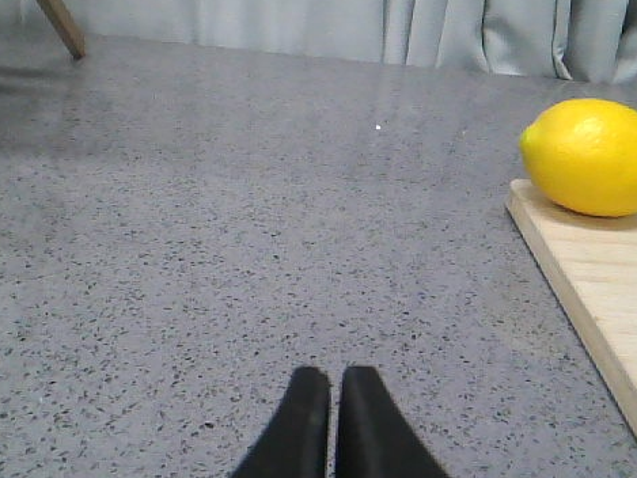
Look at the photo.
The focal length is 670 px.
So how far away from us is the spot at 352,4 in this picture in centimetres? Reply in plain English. Approximately 69.0 cm.
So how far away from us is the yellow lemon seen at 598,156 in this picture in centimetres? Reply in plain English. Approximately 34.8 cm.
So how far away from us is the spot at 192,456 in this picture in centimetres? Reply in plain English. Approximately 23.6 cm.
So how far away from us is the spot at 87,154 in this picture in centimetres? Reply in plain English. Approximately 44.7 cm.
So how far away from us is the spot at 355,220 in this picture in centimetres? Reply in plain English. Approximately 39.7 cm.
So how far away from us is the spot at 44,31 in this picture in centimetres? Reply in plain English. Approximately 68.9 cm.
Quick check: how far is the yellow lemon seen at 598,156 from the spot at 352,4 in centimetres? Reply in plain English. The distance is about 41.1 cm.
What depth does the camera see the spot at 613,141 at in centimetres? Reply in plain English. 34.8 cm from the camera.
